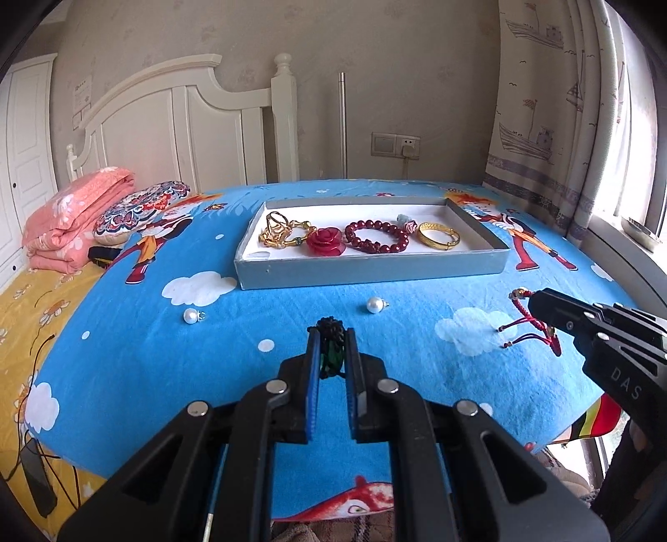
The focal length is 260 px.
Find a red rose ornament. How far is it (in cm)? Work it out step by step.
Location: (325, 242)
Edge pixels: (308, 245), (342, 240)
Size in the image = sqrt((342 - 308)^2 + (245 - 240)^2) = 34 px
Real size: about 3.8 cm
Depth = focal length * real size / size in the image = 260 * 3.8 / 34 = 29.1 cm
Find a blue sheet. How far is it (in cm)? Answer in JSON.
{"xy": [126, 364], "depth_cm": 15.8}
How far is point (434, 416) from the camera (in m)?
0.064
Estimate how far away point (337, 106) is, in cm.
77.4
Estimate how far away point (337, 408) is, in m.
0.145
